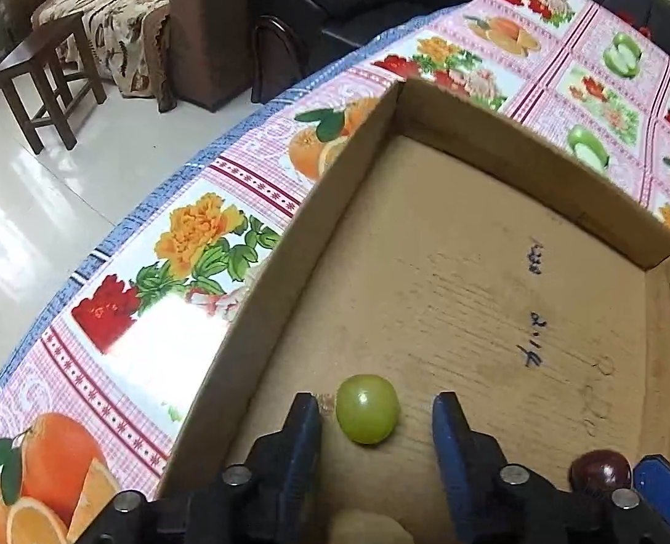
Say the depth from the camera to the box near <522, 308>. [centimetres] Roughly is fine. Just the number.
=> 16
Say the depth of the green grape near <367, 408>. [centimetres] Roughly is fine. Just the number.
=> 12
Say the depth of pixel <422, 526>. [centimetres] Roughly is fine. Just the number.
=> 11
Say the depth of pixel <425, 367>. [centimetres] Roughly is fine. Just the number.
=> 15
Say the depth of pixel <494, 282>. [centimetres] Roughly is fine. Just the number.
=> 17
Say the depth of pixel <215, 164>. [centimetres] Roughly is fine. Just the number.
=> 19
